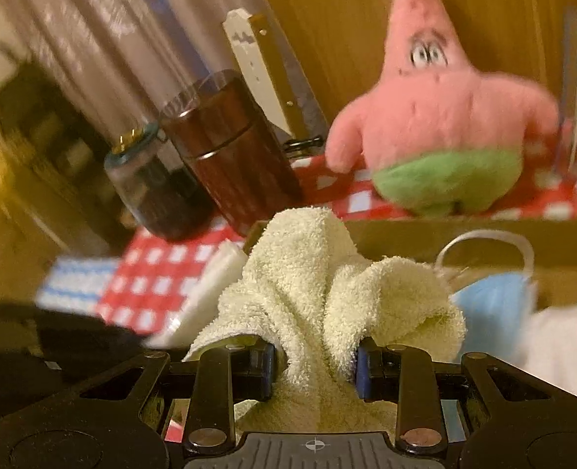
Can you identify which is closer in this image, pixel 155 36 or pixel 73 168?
pixel 155 36

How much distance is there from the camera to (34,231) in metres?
1.461

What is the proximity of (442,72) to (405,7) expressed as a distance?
80mm

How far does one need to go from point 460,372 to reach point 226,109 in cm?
32.6

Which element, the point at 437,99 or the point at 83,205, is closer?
the point at 437,99

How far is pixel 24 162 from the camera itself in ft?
4.794

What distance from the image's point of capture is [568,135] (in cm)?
24.6

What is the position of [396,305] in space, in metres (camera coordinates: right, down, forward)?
(0.038, 0.025, 0.125)

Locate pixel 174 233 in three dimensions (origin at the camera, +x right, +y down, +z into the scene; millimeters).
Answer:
(-159, -3, 495)

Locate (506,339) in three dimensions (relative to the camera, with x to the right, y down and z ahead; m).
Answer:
(0.133, 0.065, 0.191)

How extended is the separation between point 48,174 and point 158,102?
708 mm

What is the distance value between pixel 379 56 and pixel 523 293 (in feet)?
0.929

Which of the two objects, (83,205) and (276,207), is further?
(83,205)

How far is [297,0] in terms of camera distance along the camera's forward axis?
33.7 cm

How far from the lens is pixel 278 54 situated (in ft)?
2.597

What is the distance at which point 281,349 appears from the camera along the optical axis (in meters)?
0.105

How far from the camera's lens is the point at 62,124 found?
1.666m

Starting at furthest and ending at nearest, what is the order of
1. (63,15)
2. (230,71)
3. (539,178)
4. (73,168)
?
1. (73,168)
2. (63,15)
3. (230,71)
4. (539,178)

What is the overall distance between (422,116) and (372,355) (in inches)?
8.83

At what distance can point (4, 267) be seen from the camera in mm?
1132

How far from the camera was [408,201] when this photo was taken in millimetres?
307

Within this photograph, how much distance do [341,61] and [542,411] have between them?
1.308 ft

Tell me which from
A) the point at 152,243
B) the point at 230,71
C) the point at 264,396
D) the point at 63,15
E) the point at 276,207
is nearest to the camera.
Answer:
the point at 264,396
